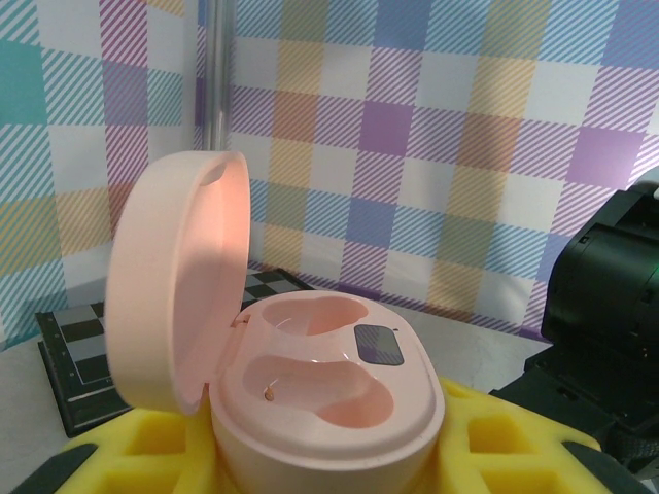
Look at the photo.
Operator: How far is the surface at (270, 86) from me, looking through this camera? Give it in inches.
Robot: 30.3
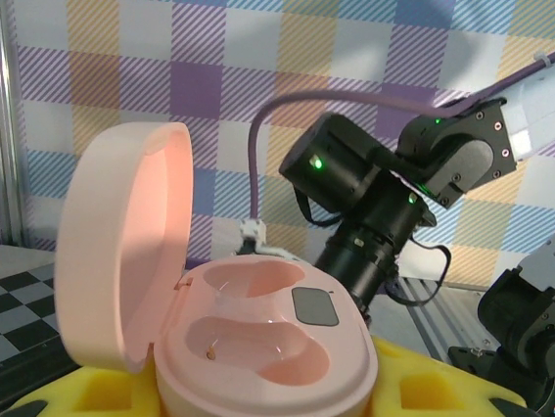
Operator: How far is the surface at (139, 129) from me, looking through this camera? Give it in inches.
Robot: 2.5
